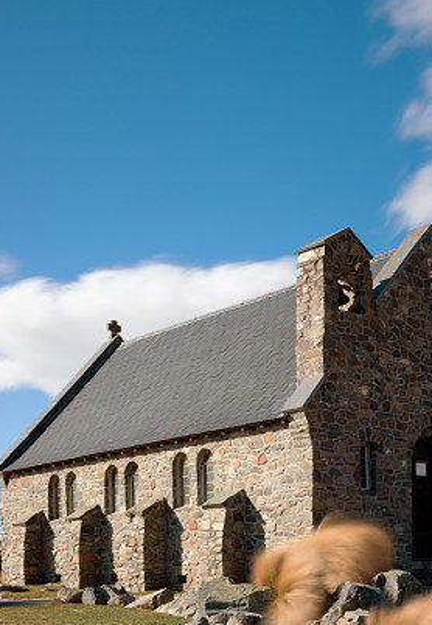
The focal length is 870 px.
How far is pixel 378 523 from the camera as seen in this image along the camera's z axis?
1953 cm

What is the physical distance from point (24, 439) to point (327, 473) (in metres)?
16.7

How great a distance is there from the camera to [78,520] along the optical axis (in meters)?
25.9

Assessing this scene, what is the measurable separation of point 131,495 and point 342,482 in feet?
26.8

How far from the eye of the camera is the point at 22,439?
107 feet

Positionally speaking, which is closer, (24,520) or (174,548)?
(174,548)

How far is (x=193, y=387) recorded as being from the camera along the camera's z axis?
24989 millimetres

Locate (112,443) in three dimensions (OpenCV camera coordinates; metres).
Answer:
(-3.05, 3.90, 25.86)

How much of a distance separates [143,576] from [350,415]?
7.33m

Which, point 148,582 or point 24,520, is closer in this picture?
point 148,582

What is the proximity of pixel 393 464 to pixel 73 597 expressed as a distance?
887cm

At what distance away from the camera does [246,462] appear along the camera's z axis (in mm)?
20572

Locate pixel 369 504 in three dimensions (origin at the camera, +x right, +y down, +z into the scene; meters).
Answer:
(3.50, 4.40, 19.54)

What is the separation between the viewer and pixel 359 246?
810 inches

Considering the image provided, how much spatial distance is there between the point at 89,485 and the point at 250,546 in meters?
8.22

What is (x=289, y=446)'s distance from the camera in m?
19.4

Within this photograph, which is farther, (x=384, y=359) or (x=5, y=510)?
(x=5, y=510)

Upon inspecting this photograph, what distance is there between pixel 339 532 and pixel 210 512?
5521 millimetres

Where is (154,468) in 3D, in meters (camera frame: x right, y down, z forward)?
(-1.69, 4.29, 23.82)

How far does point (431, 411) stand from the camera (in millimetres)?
21574

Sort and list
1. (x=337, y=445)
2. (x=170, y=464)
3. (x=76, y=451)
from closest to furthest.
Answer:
1. (x=337, y=445)
2. (x=170, y=464)
3. (x=76, y=451)

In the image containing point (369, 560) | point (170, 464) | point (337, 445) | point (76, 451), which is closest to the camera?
point (369, 560)

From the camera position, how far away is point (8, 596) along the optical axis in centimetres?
2477
